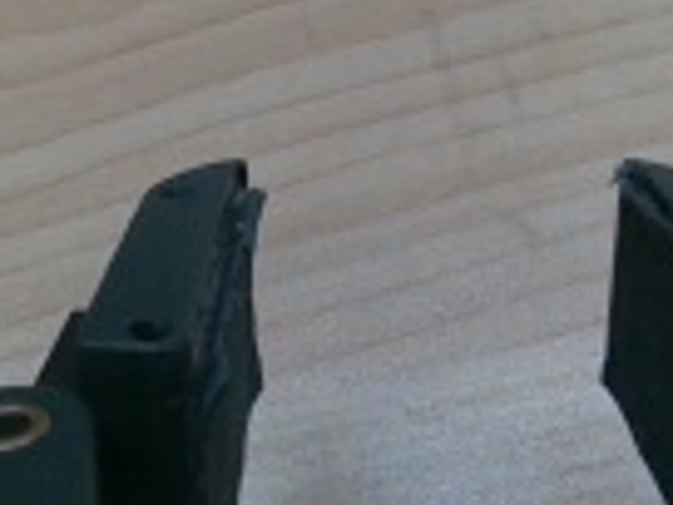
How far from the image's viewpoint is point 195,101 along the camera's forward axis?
166 mm

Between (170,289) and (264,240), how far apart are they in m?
0.073

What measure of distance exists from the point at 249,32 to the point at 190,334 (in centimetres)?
10.3

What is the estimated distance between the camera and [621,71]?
0.161m

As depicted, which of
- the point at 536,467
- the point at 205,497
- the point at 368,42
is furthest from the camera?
the point at 368,42

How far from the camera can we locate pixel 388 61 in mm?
166

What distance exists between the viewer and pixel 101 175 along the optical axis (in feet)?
0.531

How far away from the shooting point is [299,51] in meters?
0.168

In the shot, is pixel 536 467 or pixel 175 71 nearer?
pixel 536 467

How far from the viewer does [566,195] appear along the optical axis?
15.3 centimetres

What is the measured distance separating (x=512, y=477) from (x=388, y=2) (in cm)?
7.7

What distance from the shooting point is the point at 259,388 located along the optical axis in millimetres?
137

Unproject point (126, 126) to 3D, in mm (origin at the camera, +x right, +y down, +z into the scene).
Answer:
(-33, -20, 165)

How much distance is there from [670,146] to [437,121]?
0.111 feet

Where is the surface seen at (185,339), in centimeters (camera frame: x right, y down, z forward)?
(-1.1, 0.6, 7.5)

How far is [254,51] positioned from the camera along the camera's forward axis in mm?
169

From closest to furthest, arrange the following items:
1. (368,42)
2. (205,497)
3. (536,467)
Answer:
(205,497) → (536,467) → (368,42)

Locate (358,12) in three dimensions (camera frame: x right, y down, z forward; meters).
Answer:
(0.003, -0.039, 0.170)

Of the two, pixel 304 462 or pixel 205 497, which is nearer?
pixel 205 497

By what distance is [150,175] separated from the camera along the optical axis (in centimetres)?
16.1

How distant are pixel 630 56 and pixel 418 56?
0.032 m

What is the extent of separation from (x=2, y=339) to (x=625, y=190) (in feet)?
0.305
